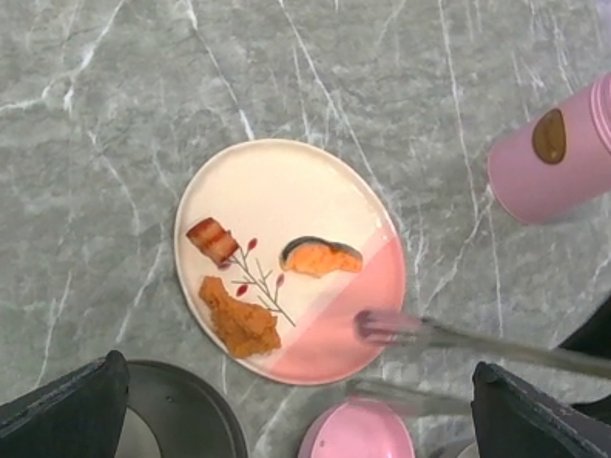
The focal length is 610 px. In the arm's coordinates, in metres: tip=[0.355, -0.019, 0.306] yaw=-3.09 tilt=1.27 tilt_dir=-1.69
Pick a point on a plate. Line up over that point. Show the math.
Plate: at (278, 193)
Going straight down, the gripper lands at: (94, 457)
Error right in the picture ≈ 0.117 m
Error up in the picture ≈ 0.221 m
Picture right, in the arm's axes = (cos(yaw), sin(yaw)) = (cos(-3.09), sin(-3.09)) = (-0.999, -0.052)
Picture up, in the arm's axes = (-sin(yaw), cos(yaw)) = (0.052, -0.999)
Move = error right × picture right + error up × picture up = 0.117 × (-0.999, -0.052) + 0.221 × (0.052, -0.999) = (-0.105, -0.227) m
Goal = tip + move = (0.355, -0.019) + (-0.105, -0.227) = (0.250, -0.246) m
Length of the move = √((-0.105)² + (-0.227)²) = 0.250 m
Lined up before moving (within 0.02 m)? 0.250 ≥ 0.02, so no
